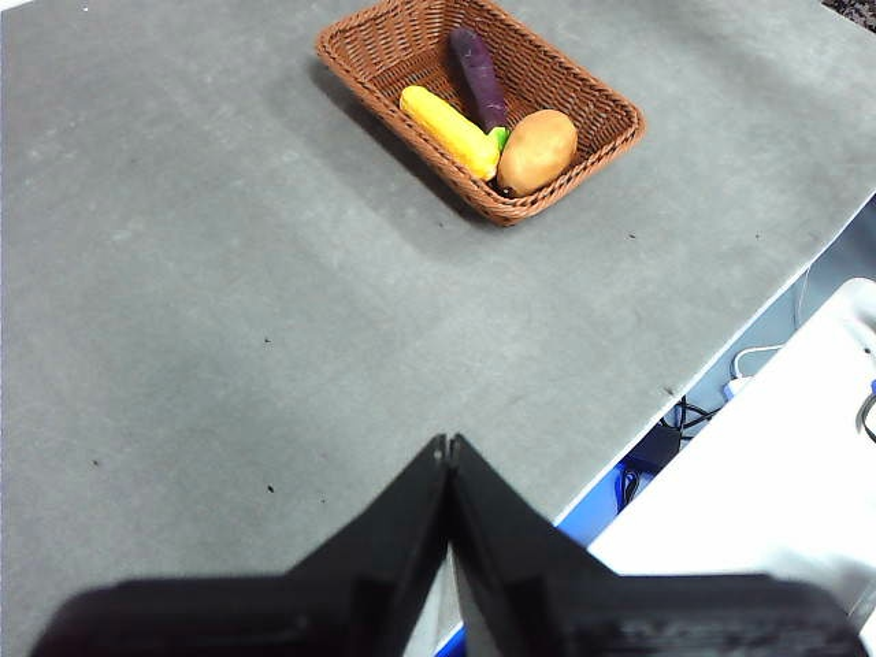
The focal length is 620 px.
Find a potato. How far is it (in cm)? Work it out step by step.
Location: (535, 149)
Opposite edges: (511, 130), (558, 176)
Span in the image = √((558 - 511)² + (176 - 130)²) = 66 px
True span ≈ 6.0 cm
Depth = focal length × true span / span in the image = 620 × 6.0 / 66 = 56.4 cm
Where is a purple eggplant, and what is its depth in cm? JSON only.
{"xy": [479, 77], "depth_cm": 62.2}
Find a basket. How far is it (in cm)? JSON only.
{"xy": [390, 48], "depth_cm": 65.7}
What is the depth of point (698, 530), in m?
0.45
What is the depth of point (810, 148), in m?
0.66
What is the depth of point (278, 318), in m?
0.51
